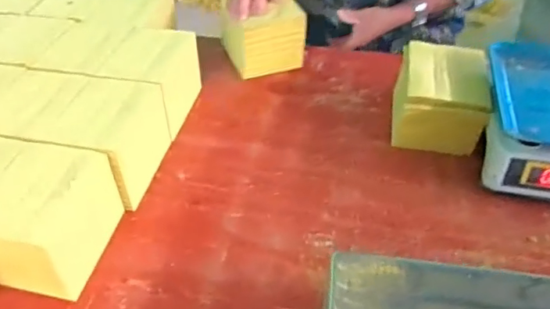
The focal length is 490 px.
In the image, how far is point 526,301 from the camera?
0.491m

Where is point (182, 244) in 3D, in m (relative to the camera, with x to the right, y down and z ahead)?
(-0.127, 0.123, 0.655)

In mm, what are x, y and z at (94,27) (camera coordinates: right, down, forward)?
(-315, -221, 837)

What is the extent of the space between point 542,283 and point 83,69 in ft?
2.159

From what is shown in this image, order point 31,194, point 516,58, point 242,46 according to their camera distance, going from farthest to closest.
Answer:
point 242,46 > point 516,58 > point 31,194

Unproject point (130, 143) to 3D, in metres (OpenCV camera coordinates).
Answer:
(-0.203, -0.016, 0.674)

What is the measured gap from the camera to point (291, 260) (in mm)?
641

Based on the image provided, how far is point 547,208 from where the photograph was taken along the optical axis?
0.705 m

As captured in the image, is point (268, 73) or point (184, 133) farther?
point (268, 73)

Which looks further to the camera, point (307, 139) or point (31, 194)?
point (307, 139)

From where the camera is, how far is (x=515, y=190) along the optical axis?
699mm

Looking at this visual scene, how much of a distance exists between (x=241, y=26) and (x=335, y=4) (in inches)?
13.21

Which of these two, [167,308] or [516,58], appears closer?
[167,308]

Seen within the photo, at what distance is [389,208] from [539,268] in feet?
0.631

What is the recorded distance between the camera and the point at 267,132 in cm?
82.8

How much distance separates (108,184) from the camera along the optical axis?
63.2 cm

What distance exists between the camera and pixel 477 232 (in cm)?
68.9

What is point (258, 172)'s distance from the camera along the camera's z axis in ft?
2.480

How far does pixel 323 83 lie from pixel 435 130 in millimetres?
247

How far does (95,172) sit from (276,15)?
1.480 feet

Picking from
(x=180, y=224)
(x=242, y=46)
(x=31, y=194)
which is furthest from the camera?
(x=242, y=46)

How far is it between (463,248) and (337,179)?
0.192m

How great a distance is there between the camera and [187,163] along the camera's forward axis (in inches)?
30.03
